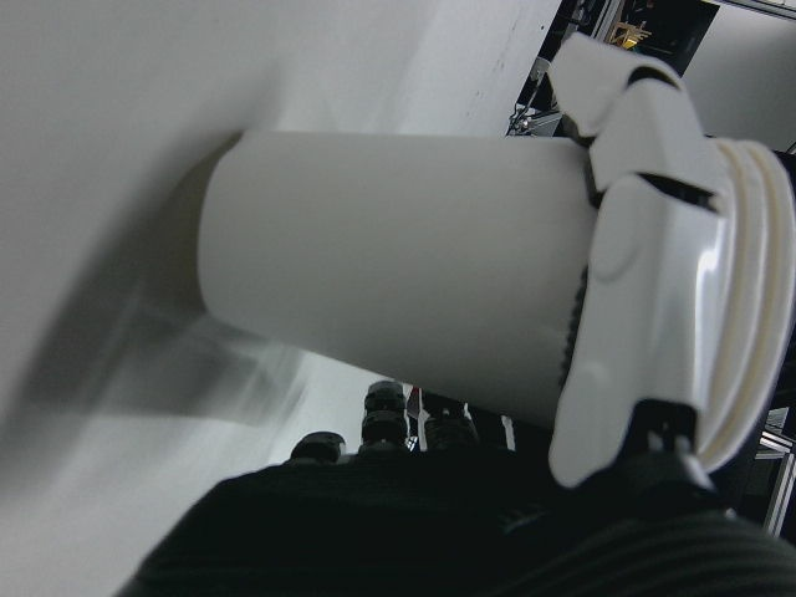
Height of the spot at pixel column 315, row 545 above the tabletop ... 0.071 m
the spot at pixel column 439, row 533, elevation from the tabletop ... 0.088 m
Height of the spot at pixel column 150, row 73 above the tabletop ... 0.000 m
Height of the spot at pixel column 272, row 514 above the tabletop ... 0.062 m
